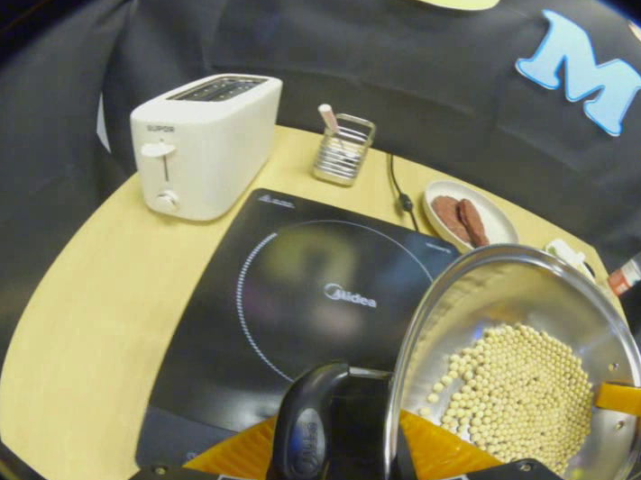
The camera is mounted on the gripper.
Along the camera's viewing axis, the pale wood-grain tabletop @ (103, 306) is 8.6 inches out.
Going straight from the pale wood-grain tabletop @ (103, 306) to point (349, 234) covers 10.4 inches.
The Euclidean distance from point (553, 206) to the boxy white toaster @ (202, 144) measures 28.5 inches.
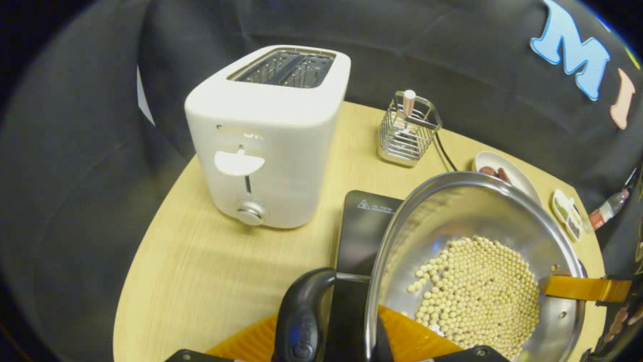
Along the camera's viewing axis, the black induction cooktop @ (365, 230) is 8.6 inches out.
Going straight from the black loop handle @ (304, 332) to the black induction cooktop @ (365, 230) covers 5.9 inches.
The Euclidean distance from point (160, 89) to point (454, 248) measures 32.7 inches.
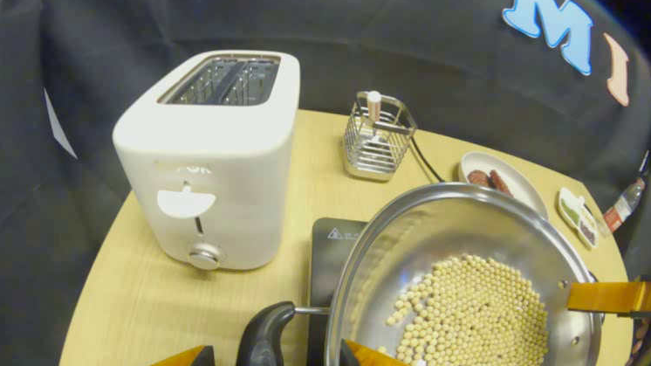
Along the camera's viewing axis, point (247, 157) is 6.6 inches out.
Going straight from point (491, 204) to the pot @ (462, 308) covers 4.3 inches.
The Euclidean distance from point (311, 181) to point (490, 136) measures 21.1 inches.
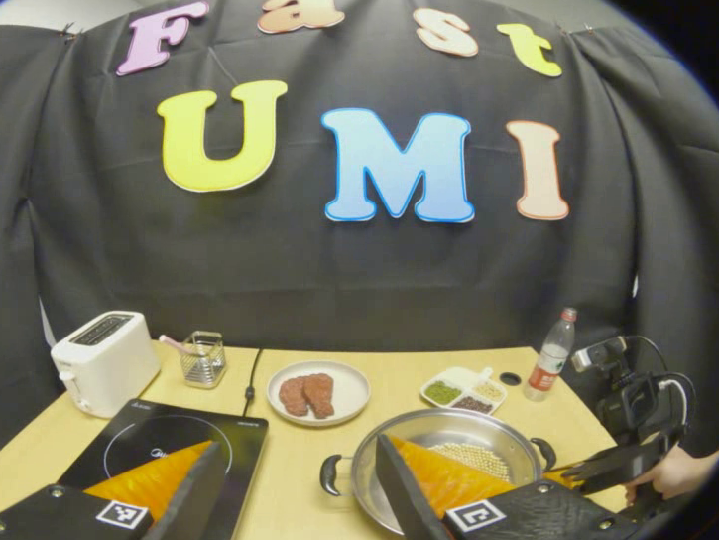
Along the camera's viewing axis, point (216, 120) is 27.1 inches out.
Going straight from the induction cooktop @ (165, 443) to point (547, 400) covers 32.9 inches.
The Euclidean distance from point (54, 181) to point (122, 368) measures 30.8 inches.
